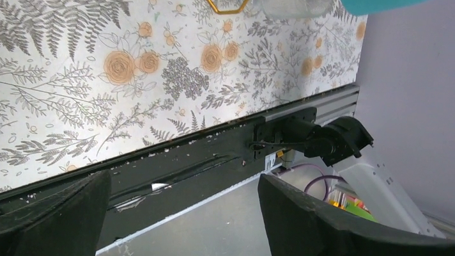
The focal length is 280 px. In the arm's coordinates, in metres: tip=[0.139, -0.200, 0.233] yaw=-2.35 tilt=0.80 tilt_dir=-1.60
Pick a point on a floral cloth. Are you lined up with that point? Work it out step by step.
Floral cloth: at (69, 76)
Where the gripper would land if lowered vertically: (70, 107)
Error right in the image ≈ 0.003 m
Error up in the image ≈ 0.035 m
Image right, in the arm's axes = (cos(yaw), sin(yaw)) = (cos(-2.35), sin(-2.35)) = (-0.703, -0.711)
Image up, in the arm's axes = (-sin(yaw), cos(yaw)) = (0.711, -0.703)
Move = error right × image right + error up × image up = 0.003 × (-0.703, -0.711) + 0.035 × (0.711, -0.703) = (0.023, -0.027) m
New position = tip + move = (0.139, -0.200) + (0.023, -0.027) = (0.162, -0.227) m
Length of the move = √(0.023² + (-0.027)²) = 0.035 m
Lined up (within 0.02 m)? 0.035 ≥ 0.02, so no
